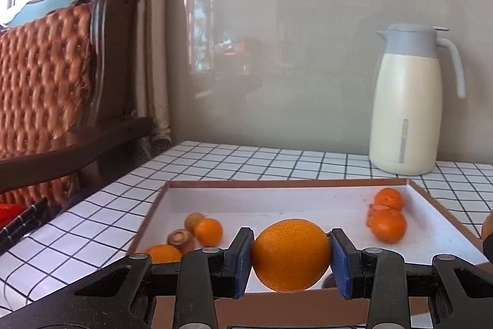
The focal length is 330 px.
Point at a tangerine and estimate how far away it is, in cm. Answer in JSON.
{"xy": [389, 197], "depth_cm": 41.3}
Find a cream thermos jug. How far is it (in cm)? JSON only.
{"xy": [406, 121], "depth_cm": 54.5}
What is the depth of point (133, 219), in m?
0.39
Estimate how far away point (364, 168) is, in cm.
61.1
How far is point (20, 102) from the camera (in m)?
0.61
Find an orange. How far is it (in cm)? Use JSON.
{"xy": [291, 255], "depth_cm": 12.6}
